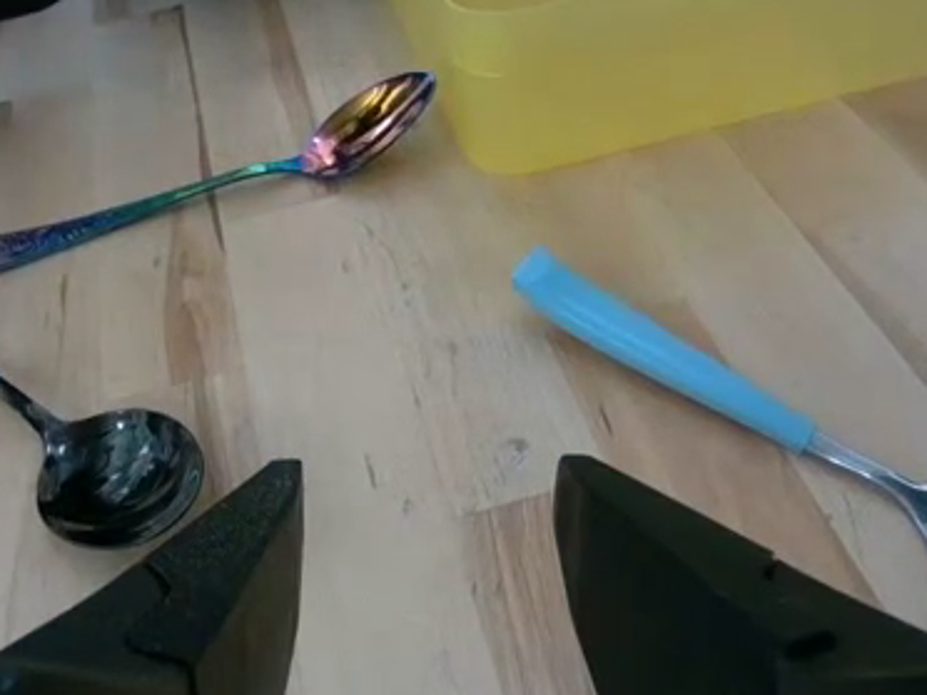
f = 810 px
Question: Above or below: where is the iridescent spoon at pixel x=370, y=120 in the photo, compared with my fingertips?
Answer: Above

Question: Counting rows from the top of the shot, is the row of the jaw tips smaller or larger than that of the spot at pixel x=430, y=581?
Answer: Smaller

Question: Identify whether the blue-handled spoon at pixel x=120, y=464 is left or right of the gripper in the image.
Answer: left

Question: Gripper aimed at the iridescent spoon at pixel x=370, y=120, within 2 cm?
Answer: No

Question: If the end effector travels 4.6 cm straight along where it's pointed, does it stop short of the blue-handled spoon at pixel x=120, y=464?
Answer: Yes

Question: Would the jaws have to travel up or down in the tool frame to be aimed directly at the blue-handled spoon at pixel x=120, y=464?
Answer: down

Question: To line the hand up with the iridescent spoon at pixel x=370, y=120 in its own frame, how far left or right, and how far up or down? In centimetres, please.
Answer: left: 0.7 / up: 3.4

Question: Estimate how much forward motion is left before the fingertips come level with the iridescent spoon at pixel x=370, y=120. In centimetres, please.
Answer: 19.3

